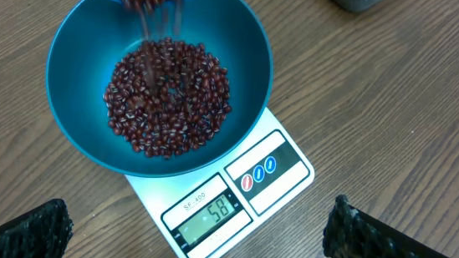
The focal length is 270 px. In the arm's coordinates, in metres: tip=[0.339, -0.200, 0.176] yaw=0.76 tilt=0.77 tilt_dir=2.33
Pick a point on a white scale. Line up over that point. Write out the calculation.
White scale: at (207, 204)
Where the gripper would land: (200, 210)
Gap right in the image ≈ 0.007 m
Gap up in the image ≈ 0.006 m
Image right, in the arm's axes = (cos(yaw), sin(yaw)) = (cos(0.76), sin(0.76)) = (0.725, 0.689)
Image up, in the arm's axes = (-sin(yaw), cos(yaw)) = (-0.689, 0.725)
Move = gap right × image right + gap up × image up = 0.007 × (0.725, 0.689) + 0.006 × (-0.689, 0.725) = (0.001, 0.009) m
Goal = tip + move = (0.339, -0.200) + (0.001, 0.009) = (0.340, -0.191) m
Length of the move = √(0.001² + 0.009²) = 0.009 m
Lined up before the move (within 0.02 m)? 0.009 < 0.02, so yes
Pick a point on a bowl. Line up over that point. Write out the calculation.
Bowl: at (98, 35)
Where the gripper would land: (200, 210)
Gap right in the image ≈ -0.091 m
Gap up in the image ≈ 0.146 m
Image right, in the arm's axes = (cos(yaw), sin(yaw)) = (cos(0.76), sin(0.76)) = (0.725, 0.689)
Image up, in the arm's axes = (-sin(yaw), cos(yaw)) = (-0.689, 0.725)
Move = gap right × image right + gap up × image up = -0.091 × (0.725, 0.689) + 0.146 × (-0.689, 0.725) = (-0.167, 0.043) m
Goal = tip + move = (0.339, -0.200) + (-0.167, 0.043) = (0.172, -0.157) m
Length of the move = √((-0.167)² + 0.043²) = 0.172 m
Lined up before the move (within 0.02 m)? 0.172 ≥ 0.02, so no
